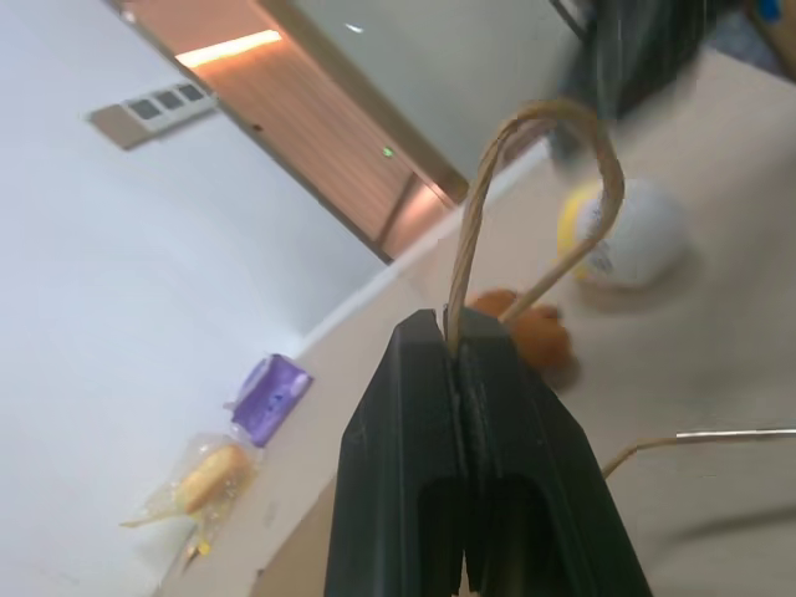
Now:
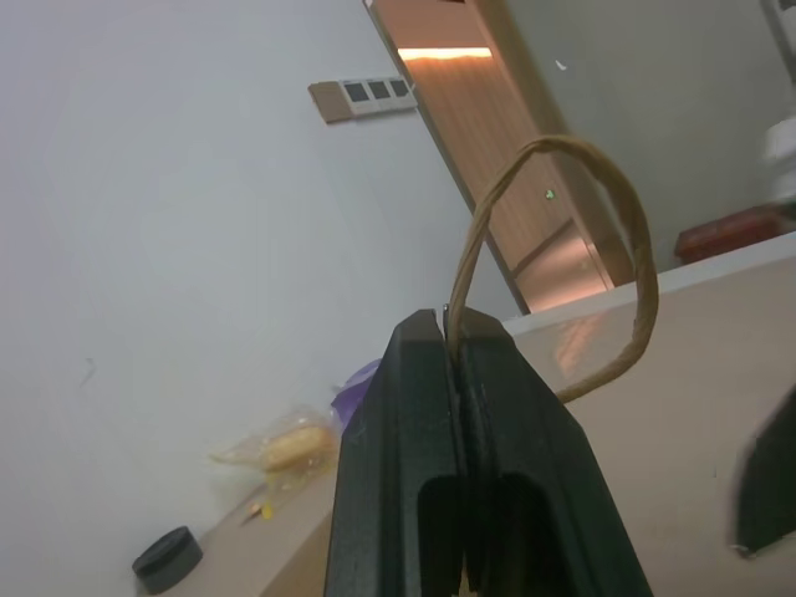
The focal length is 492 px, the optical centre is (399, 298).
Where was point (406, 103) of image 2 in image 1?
[203, 106]
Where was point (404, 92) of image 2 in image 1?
[198, 96]
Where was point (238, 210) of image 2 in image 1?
[58, 268]
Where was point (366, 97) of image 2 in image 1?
[157, 111]
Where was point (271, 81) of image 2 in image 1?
[43, 122]
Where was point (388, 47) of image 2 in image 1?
[164, 56]
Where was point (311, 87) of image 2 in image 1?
[92, 117]
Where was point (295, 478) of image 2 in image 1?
[219, 505]
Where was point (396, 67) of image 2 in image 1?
[179, 73]
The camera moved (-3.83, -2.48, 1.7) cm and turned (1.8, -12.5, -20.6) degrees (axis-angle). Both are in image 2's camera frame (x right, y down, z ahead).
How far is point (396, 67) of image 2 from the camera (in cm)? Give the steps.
Match in image 1: (179, 73)
Lens distortion: small
Without the rotation = (179, 73) rotated by (-1.8, 12.5, 20.6) degrees = (380, 62)
Parallax in x = 380 - 396 = -16 px
Pixels from centre = 380 - 399 = -19 px
Depth = (focal length * move right - pixels from centre * move ahead) / parallax = (492 * (-3.83) - (-19) * 1.7) / (-16) = (-1884.36 - (-32.3)) / (-16) = -1852.06 / (-16) = 115.8 cm
